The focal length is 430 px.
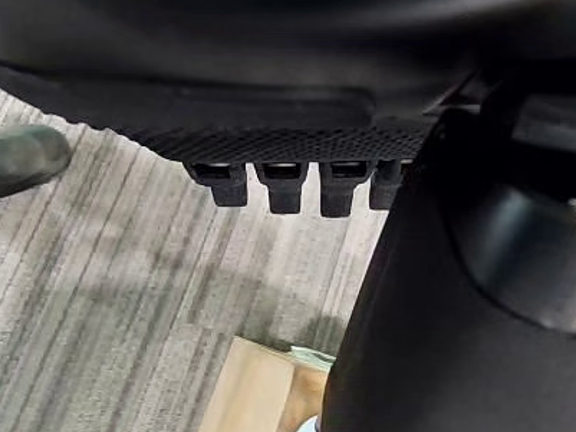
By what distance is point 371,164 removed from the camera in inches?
5.03

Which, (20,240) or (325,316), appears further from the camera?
(325,316)

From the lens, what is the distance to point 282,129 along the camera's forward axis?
93 millimetres

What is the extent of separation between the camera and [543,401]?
0.204 feet

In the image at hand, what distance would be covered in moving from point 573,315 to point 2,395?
1.758ft

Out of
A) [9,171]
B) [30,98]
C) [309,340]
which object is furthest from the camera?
[309,340]

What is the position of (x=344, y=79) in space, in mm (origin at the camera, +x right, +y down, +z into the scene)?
(7, -18, 56)

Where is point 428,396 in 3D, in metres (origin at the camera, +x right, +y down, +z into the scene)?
(0.022, 0.029, 0.069)

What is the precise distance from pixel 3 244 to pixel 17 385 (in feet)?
0.467

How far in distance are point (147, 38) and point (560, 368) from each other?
0.227ft

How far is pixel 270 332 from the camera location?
21.28 inches

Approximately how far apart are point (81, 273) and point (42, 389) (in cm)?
12.0

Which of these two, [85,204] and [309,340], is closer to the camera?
[85,204]

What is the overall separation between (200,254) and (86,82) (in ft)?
1.515

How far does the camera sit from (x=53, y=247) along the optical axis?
0.469m

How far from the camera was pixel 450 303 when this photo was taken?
6.3 cm

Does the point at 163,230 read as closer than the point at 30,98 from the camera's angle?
No

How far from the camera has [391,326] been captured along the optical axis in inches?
2.85

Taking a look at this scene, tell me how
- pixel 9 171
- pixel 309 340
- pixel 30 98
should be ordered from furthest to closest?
pixel 309 340 → pixel 9 171 → pixel 30 98

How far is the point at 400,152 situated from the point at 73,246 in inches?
17.82

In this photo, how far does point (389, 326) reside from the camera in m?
0.073

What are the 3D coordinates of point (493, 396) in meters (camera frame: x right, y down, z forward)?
(0.031, 0.027, 0.064)

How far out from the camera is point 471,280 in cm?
6.0
